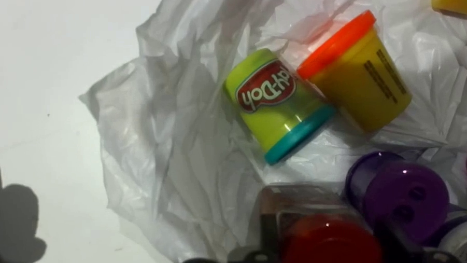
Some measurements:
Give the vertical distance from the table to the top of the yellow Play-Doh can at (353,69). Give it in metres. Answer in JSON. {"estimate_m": 0.048}
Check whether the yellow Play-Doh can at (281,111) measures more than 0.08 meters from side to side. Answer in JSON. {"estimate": false}
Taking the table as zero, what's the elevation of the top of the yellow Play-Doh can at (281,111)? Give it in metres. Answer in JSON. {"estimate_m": 0.050}
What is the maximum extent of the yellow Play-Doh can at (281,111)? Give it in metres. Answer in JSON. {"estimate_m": 0.057}
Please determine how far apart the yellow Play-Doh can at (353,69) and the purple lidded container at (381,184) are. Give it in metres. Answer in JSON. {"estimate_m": 0.064}
